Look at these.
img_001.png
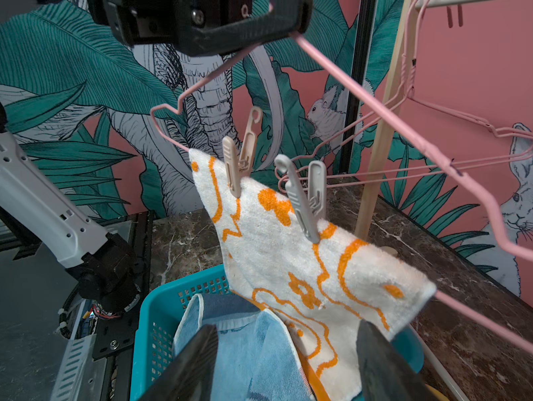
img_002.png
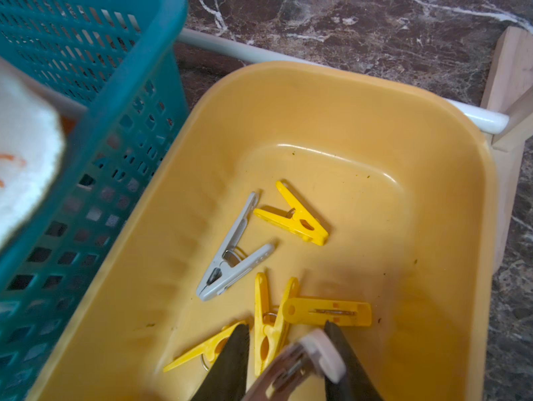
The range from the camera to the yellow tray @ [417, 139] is 13.2 centimeters.
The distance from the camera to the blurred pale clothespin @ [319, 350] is 7.7 centimeters.
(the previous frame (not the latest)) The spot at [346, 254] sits 15.9 centimeters from the camera.
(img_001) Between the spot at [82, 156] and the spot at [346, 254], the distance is 71.0 centimeters.
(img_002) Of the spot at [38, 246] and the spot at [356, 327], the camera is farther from the spot at [356, 327].
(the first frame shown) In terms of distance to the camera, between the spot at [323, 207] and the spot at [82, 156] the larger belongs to the spot at [82, 156].
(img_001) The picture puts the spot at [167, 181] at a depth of 71.4 centimeters.
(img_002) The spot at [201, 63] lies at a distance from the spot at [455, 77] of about 25.1 centimeters.
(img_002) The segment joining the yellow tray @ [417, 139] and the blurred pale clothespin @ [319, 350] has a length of 12.5 centimeters.
